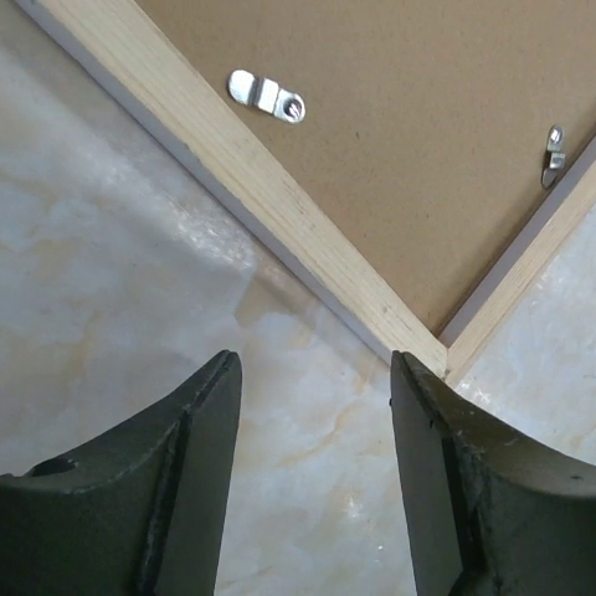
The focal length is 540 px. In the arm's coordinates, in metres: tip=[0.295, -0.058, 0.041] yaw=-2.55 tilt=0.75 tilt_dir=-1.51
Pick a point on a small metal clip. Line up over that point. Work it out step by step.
Small metal clip: at (253, 90)
Where the gripper would land: (275, 335)
Error right in the image ≈ -0.011 m
Error up in the image ≈ 0.074 m
Image right, in the arm's axes = (cos(yaw), sin(yaw)) = (cos(-2.55), sin(-2.55)) = (-0.830, -0.558)
Image up, in the arm's axes = (-sin(yaw), cos(yaw)) = (0.558, -0.830)
Move = error right × image right + error up × image up = -0.011 × (-0.830, -0.558) + 0.074 × (0.558, -0.830) = (0.050, -0.055) m
New position = tip + move = (0.295, -0.058) + (0.050, -0.055) = (0.345, -0.113) m
Distance to move = √(0.050² + (-0.055)²) = 0.074 m
Already lined up (within 0.02 m)? 0.074 ≥ 0.02, so no
